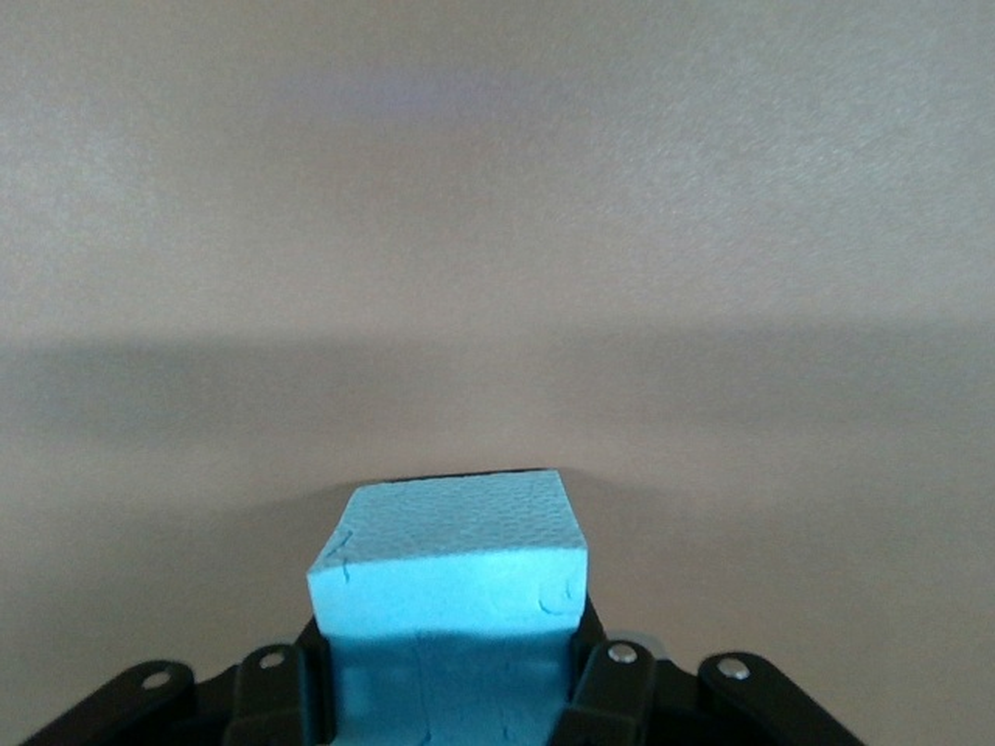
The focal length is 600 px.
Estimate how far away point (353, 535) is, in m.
0.140
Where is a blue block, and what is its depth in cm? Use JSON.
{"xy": [446, 582], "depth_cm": 12.3}
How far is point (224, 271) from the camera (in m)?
0.176
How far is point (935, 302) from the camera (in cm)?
17.4
